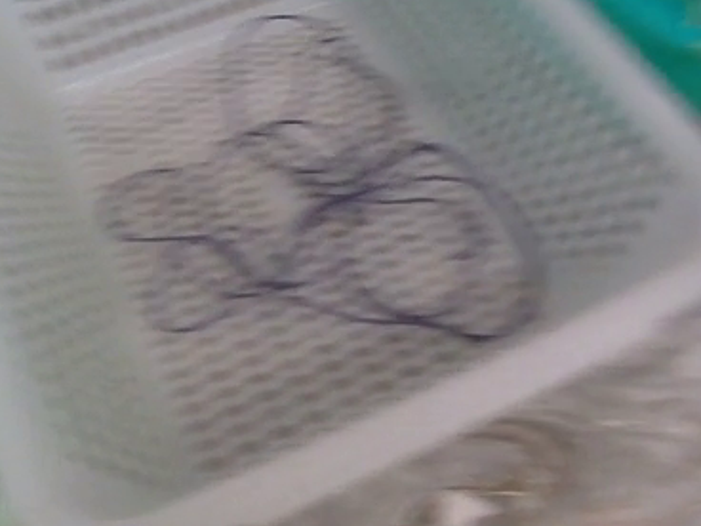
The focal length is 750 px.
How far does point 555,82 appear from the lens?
0.323 meters

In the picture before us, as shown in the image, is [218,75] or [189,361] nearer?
[189,361]

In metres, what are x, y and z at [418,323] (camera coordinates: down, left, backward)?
(0.028, -0.032, -0.348)

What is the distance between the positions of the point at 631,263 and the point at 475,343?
0.254ft

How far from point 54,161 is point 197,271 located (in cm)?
10.5

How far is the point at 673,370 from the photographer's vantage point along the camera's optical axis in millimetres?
333

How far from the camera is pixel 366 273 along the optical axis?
36.5 centimetres

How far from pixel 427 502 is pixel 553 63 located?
0.634 feet

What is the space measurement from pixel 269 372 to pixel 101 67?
0.736ft

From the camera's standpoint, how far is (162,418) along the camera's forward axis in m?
0.325

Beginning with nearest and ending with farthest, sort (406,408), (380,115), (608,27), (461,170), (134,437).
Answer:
(406,408) < (134,437) < (608,27) < (461,170) < (380,115)

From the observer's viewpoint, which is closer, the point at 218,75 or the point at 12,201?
the point at 12,201

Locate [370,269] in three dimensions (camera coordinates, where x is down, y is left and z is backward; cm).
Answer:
(0.4, -1.0, -36.6)

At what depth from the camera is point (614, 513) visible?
29.9cm

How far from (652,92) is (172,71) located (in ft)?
0.926

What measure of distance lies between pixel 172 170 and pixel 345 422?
17.4 centimetres

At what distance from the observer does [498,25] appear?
13.74 inches

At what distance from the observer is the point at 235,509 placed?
206mm

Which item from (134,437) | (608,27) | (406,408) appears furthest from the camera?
(608,27)

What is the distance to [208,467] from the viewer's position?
31.5 cm

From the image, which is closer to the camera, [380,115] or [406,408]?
[406,408]

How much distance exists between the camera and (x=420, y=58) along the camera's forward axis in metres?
0.412

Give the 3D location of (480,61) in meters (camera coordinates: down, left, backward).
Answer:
(-0.097, -0.063, -0.366)
